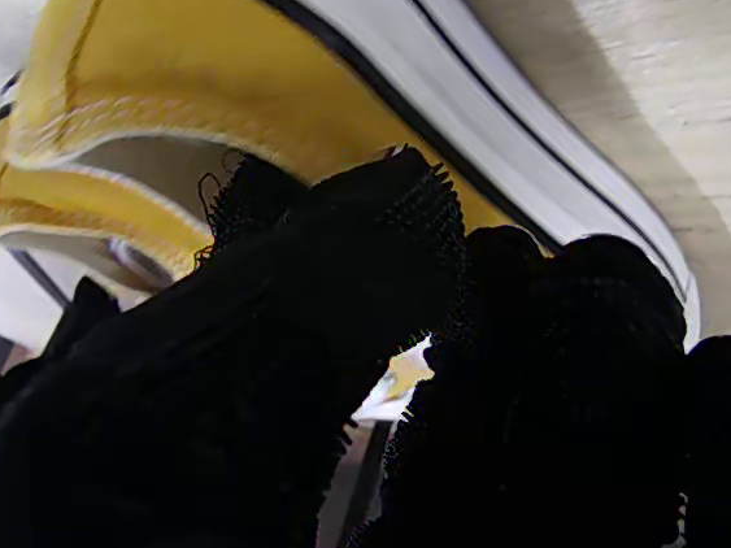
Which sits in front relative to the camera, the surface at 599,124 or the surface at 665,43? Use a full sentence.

Of the surface at 599,124 and the surface at 665,43, the lower depth value goes to the surface at 665,43.

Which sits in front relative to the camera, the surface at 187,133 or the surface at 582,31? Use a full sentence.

Of the surface at 187,133 and the surface at 582,31, the lower depth value goes to the surface at 187,133.

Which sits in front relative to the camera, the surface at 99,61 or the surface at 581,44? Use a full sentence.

Of the surface at 99,61 and the surface at 581,44, the lower depth value goes to the surface at 99,61.

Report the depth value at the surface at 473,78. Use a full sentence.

In this image, the depth of the surface at 473,78 is roughly 14.5 cm.

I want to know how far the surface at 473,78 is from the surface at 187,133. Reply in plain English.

Straight-line distance, the surface at 473,78 to the surface at 187,133: 6.0 cm.

